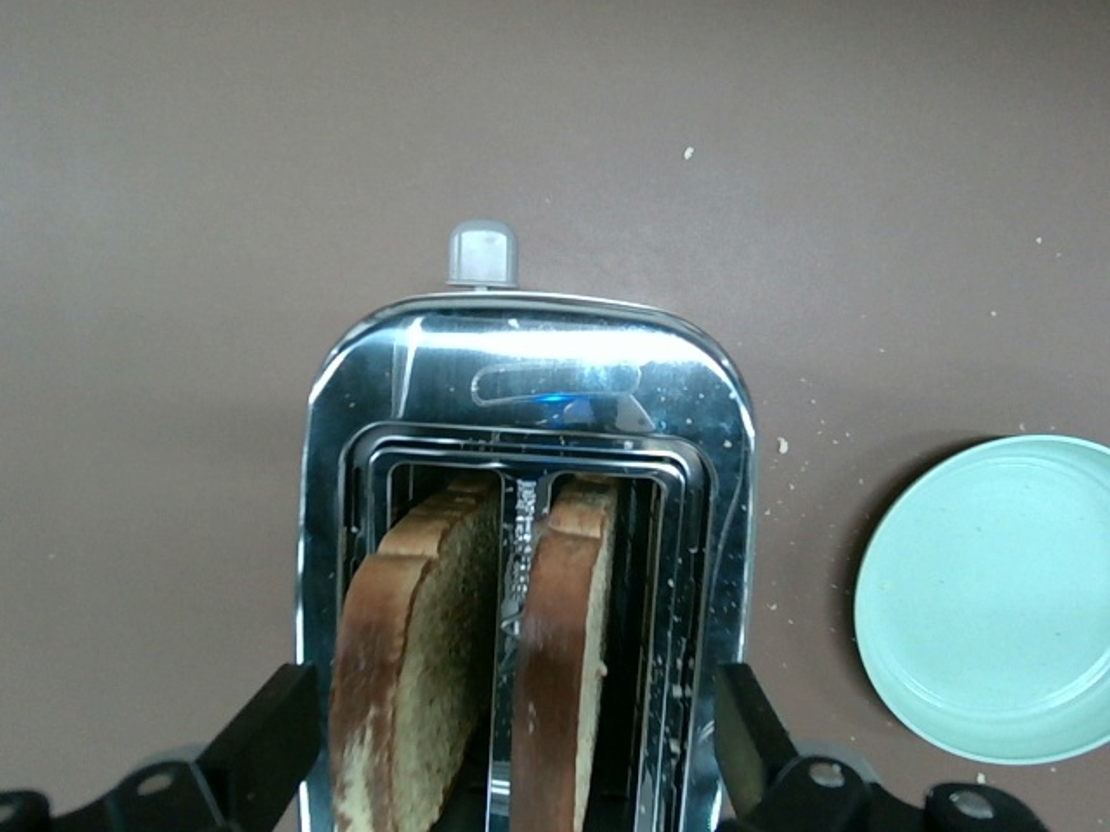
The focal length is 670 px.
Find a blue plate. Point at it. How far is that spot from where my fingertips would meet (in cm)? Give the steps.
Where the fingertips would meet: at (518, 676), depth ≈ 16.4 cm
Blue plate: at (984, 572), depth ≈ 40.2 cm
Forward = object depth - fingertip depth = 40.2 - 16.4 = 23.8 cm
Right of the fingertips ≈ 26.5 cm
Down from the fingertips ≈ 2.8 cm
Distance = sqrt(forward^2 + right^2 + down^2) = sqrt(23.8^2 + 26.5^2 + 2.8^2) = 35.7 cm
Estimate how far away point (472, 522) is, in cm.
25.0
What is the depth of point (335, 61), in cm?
37.5
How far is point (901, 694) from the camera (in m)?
0.402
